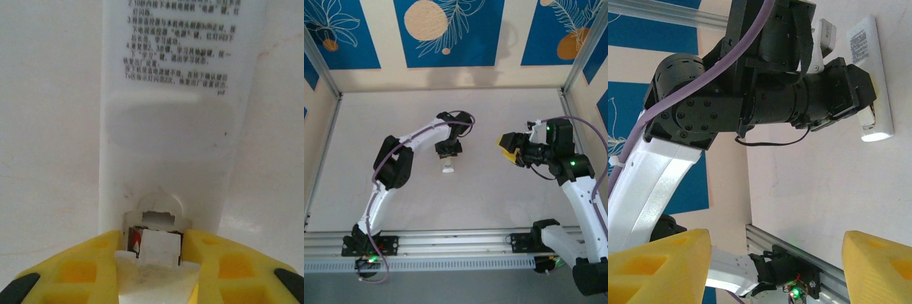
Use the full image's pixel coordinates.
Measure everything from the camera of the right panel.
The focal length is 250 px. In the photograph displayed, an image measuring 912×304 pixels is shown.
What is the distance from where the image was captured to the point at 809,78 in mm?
280

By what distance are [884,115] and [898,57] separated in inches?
3.13

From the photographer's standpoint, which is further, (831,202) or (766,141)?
(766,141)

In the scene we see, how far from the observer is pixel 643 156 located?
231mm

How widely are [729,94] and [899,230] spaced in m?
0.301

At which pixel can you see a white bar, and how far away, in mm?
[870, 63], 351 mm

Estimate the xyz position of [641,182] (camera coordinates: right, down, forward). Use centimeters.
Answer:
(-11.6, 3.0, 24.9)

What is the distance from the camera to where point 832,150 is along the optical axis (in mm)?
458

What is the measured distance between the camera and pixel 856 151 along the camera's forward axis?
405mm

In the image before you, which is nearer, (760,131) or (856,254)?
(856,254)

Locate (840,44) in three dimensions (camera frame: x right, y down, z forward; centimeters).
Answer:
(14.0, -18.9, 42.6)

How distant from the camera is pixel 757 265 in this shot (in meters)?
0.539

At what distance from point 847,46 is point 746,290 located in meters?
0.501

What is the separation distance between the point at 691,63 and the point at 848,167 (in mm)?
309

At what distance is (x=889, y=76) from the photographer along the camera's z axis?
34.2cm

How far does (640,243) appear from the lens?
0.983 feet

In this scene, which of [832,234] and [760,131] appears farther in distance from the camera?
[760,131]

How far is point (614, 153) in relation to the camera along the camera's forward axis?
738mm
